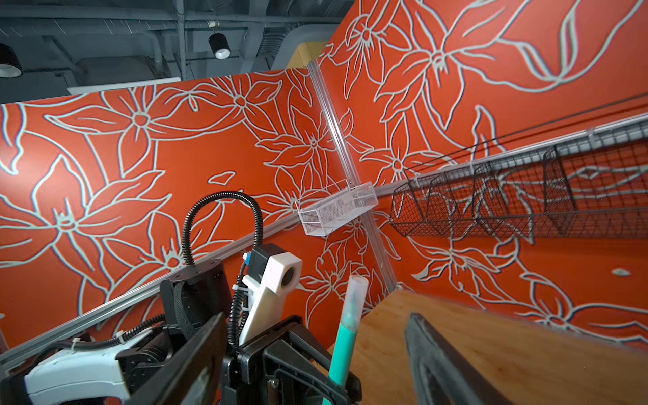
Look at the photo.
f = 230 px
whether the spot at (143, 359) is farther from the viewer than the spot at (48, 182)
(yes/no) No
whether the spot at (222, 392) is farther from the viewer than the spot at (500, 72)
(yes/no) No
whether the spot at (209, 384) is farther from the viewer than the spot at (207, 214)
(yes/no) No
Let me know the depth of the spot at (517, 187). (Unit: m) 0.517
How far would I have to move to get from the spot at (500, 72) to the spot at (207, 214) in a straight line? (Unit: m) 0.814
